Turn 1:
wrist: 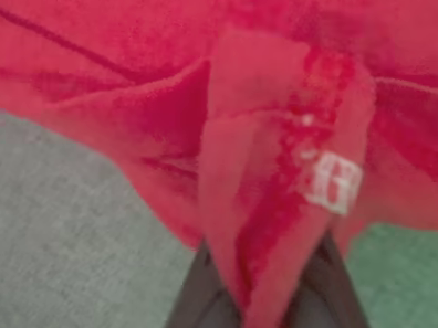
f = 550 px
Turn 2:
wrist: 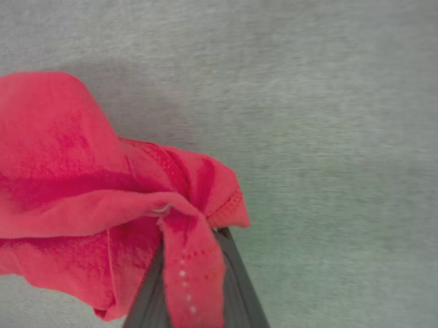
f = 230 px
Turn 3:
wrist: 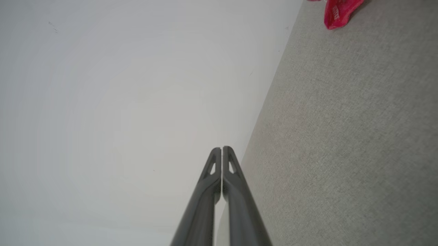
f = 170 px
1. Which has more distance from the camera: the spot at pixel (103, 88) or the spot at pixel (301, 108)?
The spot at pixel (103, 88).
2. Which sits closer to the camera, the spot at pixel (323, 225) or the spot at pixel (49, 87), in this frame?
The spot at pixel (323, 225).
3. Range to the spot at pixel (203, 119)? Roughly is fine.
646mm.
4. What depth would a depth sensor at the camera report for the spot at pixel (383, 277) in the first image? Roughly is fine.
119mm.
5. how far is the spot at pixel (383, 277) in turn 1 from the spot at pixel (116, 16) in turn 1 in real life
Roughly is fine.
85mm.
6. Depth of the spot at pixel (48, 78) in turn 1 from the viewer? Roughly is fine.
133mm.
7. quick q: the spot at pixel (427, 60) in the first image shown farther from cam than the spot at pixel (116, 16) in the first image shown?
No.
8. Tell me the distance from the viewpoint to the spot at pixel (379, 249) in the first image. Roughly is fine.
119mm.
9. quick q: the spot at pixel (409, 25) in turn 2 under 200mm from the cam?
Yes.
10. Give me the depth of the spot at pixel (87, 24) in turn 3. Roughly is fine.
454mm.
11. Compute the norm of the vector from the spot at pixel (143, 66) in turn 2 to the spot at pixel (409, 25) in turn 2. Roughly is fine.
151mm.
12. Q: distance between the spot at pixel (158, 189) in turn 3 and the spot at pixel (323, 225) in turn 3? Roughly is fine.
743mm.
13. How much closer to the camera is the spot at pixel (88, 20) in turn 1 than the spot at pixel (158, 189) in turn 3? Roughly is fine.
653mm.
